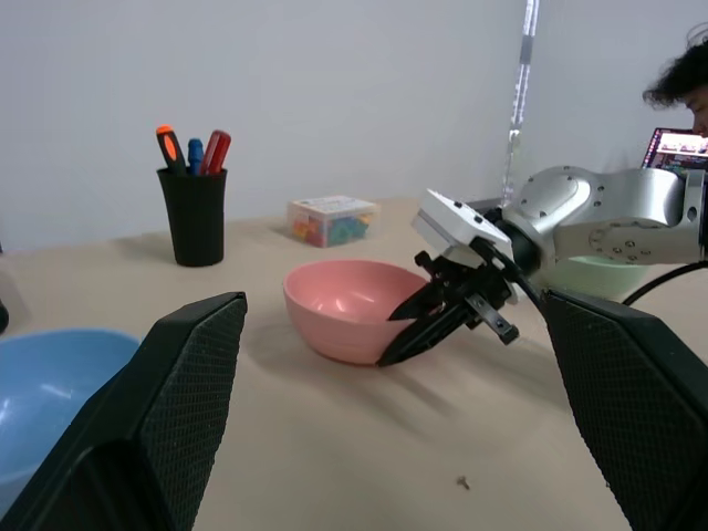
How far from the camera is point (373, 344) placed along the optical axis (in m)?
0.328

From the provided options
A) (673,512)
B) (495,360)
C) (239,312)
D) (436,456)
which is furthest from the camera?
(495,360)

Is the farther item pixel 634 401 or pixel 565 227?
pixel 565 227

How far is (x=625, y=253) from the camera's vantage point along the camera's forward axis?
0.307 metres

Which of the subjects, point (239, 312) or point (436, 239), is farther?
point (436, 239)

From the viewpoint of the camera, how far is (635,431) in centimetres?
6.9

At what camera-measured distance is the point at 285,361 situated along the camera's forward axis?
0.370m

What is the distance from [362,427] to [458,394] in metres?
0.083

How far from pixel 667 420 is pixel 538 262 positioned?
0.285 meters

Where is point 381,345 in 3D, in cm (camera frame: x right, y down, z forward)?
(1.9, 5.7, 33.0)

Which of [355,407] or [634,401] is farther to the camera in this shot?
[355,407]

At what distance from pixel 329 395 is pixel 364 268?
144 mm

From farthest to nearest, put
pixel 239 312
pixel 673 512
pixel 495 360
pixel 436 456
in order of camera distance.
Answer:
pixel 495 360, pixel 436 456, pixel 239 312, pixel 673 512

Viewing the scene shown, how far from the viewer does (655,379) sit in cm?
6.4

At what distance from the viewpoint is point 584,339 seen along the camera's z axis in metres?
0.084

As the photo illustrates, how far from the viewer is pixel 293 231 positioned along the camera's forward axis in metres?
0.723

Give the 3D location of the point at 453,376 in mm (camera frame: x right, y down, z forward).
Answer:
(79, 86, 354)

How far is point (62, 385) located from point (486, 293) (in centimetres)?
30.1

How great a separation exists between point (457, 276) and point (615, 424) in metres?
0.248

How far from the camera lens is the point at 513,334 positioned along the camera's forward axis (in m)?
0.304

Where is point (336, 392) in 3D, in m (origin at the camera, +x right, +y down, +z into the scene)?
(-0.014, 0.093, 0.334)

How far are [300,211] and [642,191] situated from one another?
0.497m

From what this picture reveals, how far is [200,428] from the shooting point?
74 mm
